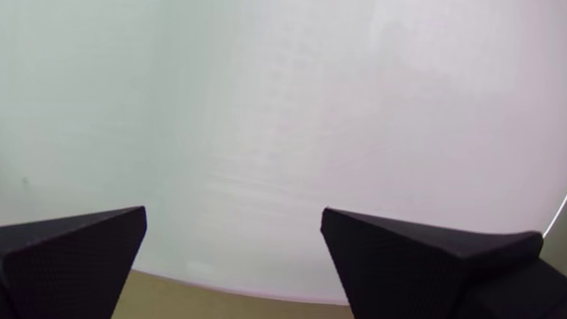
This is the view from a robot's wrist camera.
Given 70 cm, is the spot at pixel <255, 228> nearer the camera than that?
yes
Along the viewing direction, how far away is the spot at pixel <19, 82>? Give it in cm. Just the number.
35.5
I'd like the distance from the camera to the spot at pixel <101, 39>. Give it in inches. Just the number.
14.2
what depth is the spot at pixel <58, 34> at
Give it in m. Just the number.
0.340
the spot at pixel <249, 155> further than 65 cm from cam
no
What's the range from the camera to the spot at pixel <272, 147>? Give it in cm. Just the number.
47.8
